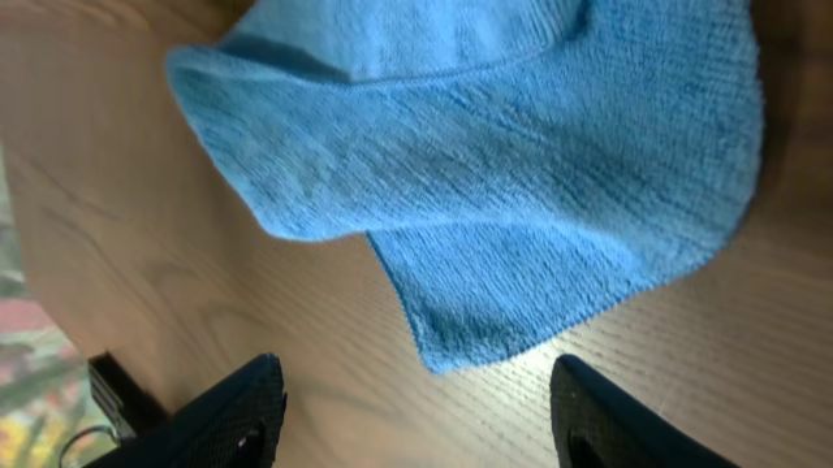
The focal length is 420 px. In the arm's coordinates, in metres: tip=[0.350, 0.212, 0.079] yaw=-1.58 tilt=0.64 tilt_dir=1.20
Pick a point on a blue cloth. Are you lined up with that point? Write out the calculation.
Blue cloth: pixel (518, 134)
Where the gripper would land, going straight down: (541, 284)
Error right in the image ≈ -0.010 m
Error up in the image ≈ 0.056 m
Image right, in the arm's axes = (cos(yaw), sin(yaw)) = (cos(-1.58), sin(-1.58)) = (-0.009, -1.000)
Image up, in the arm's axes = (-sin(yaw), cos(yaw)) = (1.000, -0.009)
Move = error right × image right + error up × image up = -0.010 × (-0.009, -1.000) + 0.056 × (1.000, -0.009) = (0.056, 0.009) m
Goal = tip + move = (0.350, 0.212) + (0.056, 0.009) = (0.406, 0.221) m
Distance to move = √(0.056² + 0.009²) = 0.057 m
Lined up (within 0.02 m)? 0.057 ≥ 0.02, so no
